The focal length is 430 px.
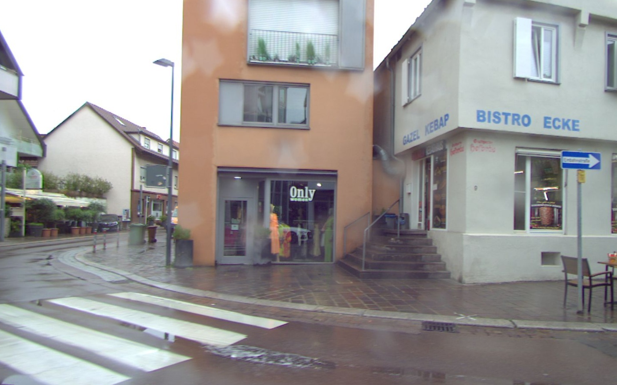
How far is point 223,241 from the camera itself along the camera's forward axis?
14.8 meters

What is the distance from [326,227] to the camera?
13.7 metres

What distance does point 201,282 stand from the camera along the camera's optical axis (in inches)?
502

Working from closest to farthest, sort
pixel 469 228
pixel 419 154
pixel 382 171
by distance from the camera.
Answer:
1. pixel 469 228
2. pixel 419 154
3. pixel 382 171

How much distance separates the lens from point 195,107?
513 inches

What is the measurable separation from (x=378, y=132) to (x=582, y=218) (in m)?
6.98

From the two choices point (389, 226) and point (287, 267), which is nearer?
point (389, 226)

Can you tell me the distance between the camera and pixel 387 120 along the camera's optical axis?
578 inches

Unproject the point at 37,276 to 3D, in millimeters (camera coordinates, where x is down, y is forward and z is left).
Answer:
(1806, 9358, 6068)

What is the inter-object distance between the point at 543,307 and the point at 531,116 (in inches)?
175

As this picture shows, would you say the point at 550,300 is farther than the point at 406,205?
No

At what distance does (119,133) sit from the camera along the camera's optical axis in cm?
3861

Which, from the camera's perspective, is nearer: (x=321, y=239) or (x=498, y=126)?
(x=498, y=126)

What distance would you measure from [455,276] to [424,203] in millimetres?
3617

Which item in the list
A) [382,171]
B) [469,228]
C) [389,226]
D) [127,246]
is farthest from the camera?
[127,246]

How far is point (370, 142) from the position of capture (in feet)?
45.9

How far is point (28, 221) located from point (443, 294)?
2538cm

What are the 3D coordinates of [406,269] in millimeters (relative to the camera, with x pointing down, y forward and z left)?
(1805, 10362, -2360)

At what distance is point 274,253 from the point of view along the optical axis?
525 inches

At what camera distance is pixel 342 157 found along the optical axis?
534 inches

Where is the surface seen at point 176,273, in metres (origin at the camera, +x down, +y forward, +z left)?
(1.88, 10.13, 3.17)

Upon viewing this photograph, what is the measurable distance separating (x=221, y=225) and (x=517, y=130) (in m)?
8.85

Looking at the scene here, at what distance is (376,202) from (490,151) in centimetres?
454
